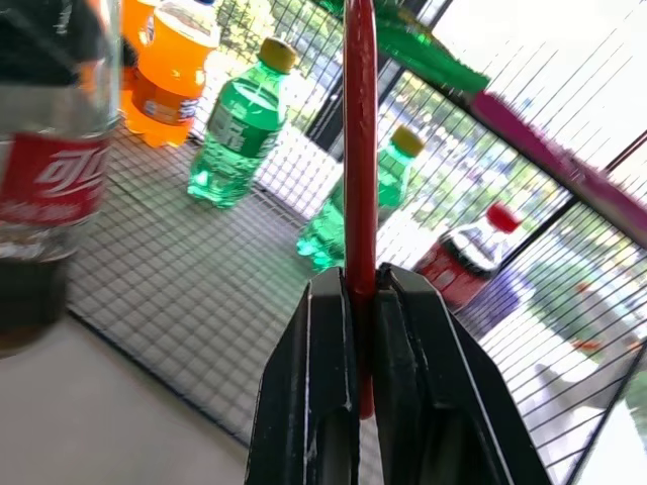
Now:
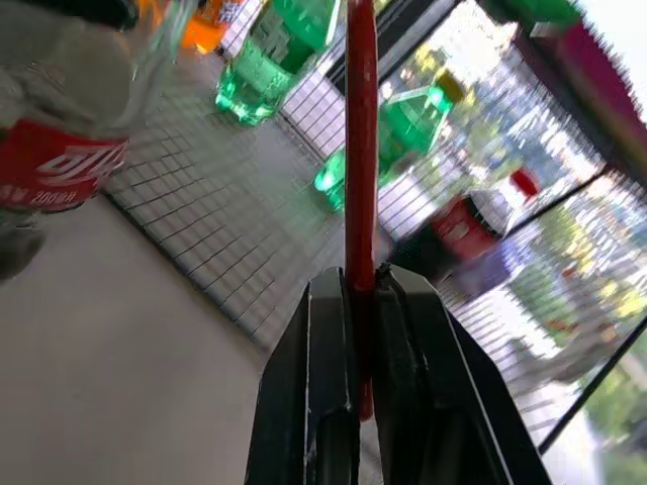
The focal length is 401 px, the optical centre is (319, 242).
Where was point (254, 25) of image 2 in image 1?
[210, 121]
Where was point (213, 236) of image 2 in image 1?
[193, 336]
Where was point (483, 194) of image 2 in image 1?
[464, 233]
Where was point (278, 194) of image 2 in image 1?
[260, 272]
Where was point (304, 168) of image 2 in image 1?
[285, 238]
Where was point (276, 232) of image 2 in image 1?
[260, 314]
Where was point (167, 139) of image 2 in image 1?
[139, 246]
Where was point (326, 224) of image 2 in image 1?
hidden
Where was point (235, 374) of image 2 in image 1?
[222, 481]
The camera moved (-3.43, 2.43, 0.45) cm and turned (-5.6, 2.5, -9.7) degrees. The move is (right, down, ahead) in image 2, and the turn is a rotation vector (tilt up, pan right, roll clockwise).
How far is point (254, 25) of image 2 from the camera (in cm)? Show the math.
Match in image 1: (210, 121)
Lens distortion: small
Without the rotation = (210, 121) rotated by (5.6, -2.5, 9.7) degrees = (213, 56)
Parallax in x = 213 − 254 = -41 px
Pixels from centre = 213 − 319 = -106 px
Depth = (focal length × move right − pixels from centre × move ahead) ÷ parallax = (401 × (-3.43) − (-106) × 0.45) ÷ (-41) = (-1375.43 − (-47.7)) ÷ (-41) = -1327.73 ÷ (-41) = 32.4 cm
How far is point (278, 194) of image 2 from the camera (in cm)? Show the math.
Match in image 1: (260, 272)
Lens distortion: small
Without the rotation = (260, 272) rotated by (5.6, -2.5, 9.7) degrees = (241, 221)
Parallax in x = 241 − 278 = -37 px
Pixels from centre = 241 − 319 = -78 px
Depth = (focal length × move right − pixels from centre × move ahead) ÷ parallax = (401 × (-3.43) − (-78) × 0.45) ÷ (-37) = (-1375.43 − (-35.1)) ÷ (-37) = -1340.33 ÷ (-37) = 36.2 cm
